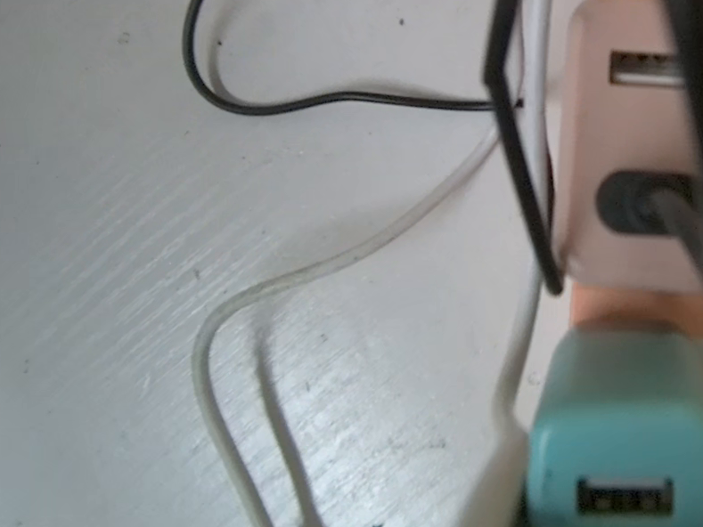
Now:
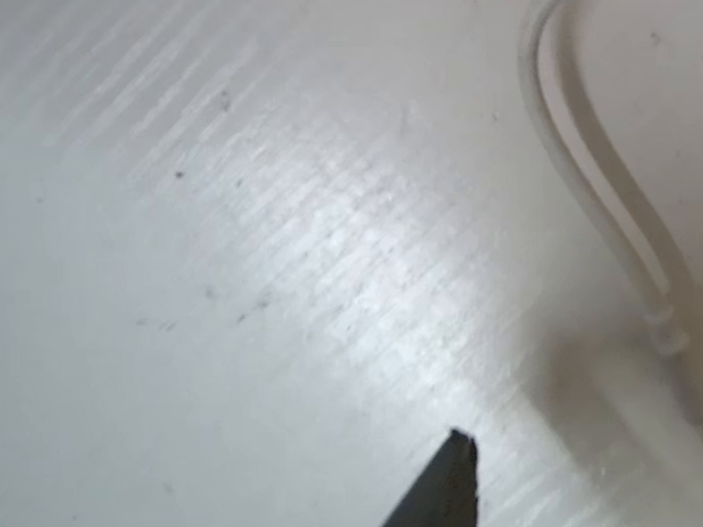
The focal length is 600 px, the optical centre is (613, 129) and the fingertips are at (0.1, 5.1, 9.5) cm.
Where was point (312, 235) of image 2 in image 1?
[64, 470]
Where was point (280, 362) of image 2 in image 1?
out of view
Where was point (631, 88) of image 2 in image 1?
[303, 371]
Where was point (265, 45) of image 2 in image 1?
[60, 329]
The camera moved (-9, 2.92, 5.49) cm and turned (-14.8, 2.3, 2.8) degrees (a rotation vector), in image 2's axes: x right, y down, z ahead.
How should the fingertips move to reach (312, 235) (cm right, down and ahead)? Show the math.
Same point in image 1: (64, 470)
Lens distortion: small
Without the rotation = (64, 470) rotated by (14.8, -2.3, -2.8) degrees = (94, 320)
Parallax in x = 94 - 312 = -218 px
Pixels from centre = 94 - 613 = -519 px
Depth = (focal length · move right - pixels from centre · move ahead) / parallax = (600 · (-9) - (-519) · 5.49) / (-218) = (-5400 - (-2849.31)) / (-218) = -2550.69 / (-218) = 11.7 cm
Right of the camera ≈ -5.9 cm
Down from the camera ≈ 1.9 cm
Offset = (right, down, depth) - fingertips = (-5.9, 1.9, 11.7) - (0.1, 5.1, 9.5) = (-6.0, -3.2, 2.2) cm
Would the fingertips close on that exact spot? no
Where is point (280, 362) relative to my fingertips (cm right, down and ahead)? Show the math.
Same point in image 1: out of view, so can't triangulate
Estimated depth ≈ 11.4 cm
Right of the camera ≈ -6.4 cm
Down from the camera ≈ 4.2 cm
Offset = (right, down, depth) - fingertips = (-6.4, 4.2, 11.4) - (0.1, 5.1, 9.5) = (-6.5, -0.9, 1.9) cm
Would the fingertips close on that exact spot? no
